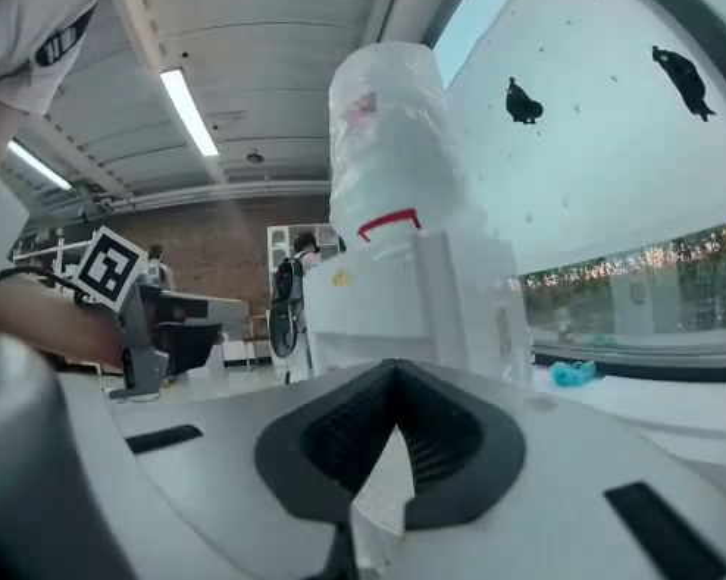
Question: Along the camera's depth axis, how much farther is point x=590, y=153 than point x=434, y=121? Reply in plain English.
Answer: Something like 132 mm.

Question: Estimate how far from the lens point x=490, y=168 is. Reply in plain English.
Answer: Estimated at 877 mm.

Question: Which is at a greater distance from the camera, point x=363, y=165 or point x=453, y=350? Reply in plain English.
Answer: That's point x=363, y=165.

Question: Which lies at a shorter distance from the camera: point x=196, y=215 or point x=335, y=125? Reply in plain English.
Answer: The nearer one is point x=335, y=125.

